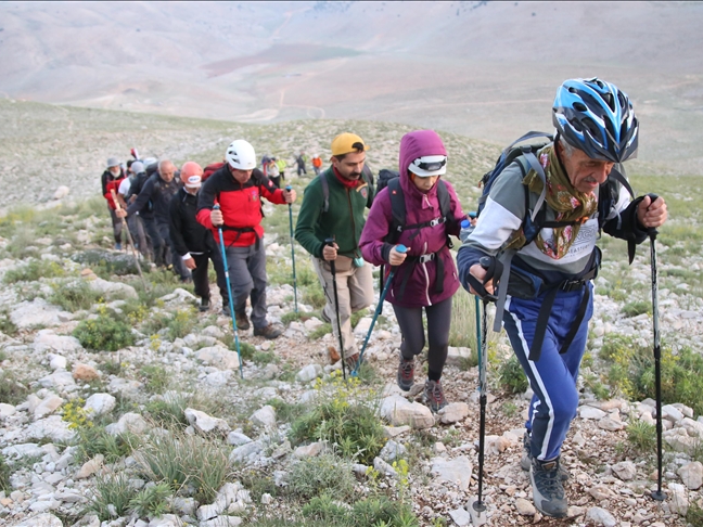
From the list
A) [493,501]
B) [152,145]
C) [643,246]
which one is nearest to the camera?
[493,501]

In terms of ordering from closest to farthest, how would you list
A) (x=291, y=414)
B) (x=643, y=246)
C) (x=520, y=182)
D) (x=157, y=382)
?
(x=520, y=182)
(x=291, y=414)
(x=157, y=382)
(x=643, y=246)

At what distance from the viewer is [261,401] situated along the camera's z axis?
5590mm

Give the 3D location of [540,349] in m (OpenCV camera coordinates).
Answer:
(1.15, 0.52, 3.26)

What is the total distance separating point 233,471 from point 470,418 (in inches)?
82.1

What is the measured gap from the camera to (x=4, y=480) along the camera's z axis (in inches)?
177

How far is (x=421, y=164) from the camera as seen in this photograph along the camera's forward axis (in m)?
4.51

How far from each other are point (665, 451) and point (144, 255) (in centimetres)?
1116

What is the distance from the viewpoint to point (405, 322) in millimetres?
5046

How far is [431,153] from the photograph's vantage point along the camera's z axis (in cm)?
447

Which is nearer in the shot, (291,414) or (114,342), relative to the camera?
(291,414)

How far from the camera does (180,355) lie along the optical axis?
7.08 meters

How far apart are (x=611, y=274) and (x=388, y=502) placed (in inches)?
300

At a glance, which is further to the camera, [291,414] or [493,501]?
[291,414]

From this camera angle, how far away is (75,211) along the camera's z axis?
18.0 m

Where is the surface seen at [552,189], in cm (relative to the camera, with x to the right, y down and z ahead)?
(118, -43, 313)

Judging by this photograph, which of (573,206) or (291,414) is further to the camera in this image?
(291,414)

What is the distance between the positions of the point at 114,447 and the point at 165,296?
4937 millimetres

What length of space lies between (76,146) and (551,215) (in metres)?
38.9

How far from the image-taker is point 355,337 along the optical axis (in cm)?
702

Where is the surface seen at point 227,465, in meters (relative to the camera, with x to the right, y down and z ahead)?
(-0.91, 1.50, 4.10)

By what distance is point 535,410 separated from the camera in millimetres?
3448

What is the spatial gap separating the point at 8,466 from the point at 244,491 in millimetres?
2160
